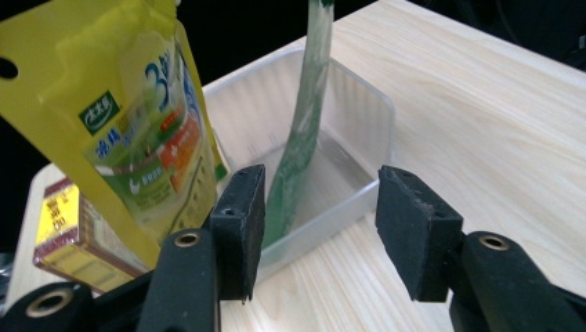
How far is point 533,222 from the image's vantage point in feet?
0.719

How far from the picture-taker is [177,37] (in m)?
0.196

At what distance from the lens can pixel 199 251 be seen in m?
0.065

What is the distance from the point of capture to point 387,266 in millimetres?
226

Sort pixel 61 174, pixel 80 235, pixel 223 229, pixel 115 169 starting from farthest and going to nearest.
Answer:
pixel 61 174 → pixel 80 235 → pixel 115 169 → pixel 223 229

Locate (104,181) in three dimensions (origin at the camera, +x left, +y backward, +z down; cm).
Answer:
(7.9, -12.5, 0.7)

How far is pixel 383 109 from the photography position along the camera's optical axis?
209 mm

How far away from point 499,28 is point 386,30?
97.8cm

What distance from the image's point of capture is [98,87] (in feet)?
0.389

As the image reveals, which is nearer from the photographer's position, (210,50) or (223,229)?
(223,229)

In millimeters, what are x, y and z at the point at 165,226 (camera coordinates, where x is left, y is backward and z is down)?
(74, -174, 35)

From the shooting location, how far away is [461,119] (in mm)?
294

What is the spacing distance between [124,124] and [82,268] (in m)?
0.087

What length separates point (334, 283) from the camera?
0.748 ft

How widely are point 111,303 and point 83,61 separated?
9.3cm

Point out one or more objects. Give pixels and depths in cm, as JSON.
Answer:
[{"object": "bin", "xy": [358, 148], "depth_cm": 28.4}]

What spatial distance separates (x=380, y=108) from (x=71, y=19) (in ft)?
0.581

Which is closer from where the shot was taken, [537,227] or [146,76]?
[146,76]
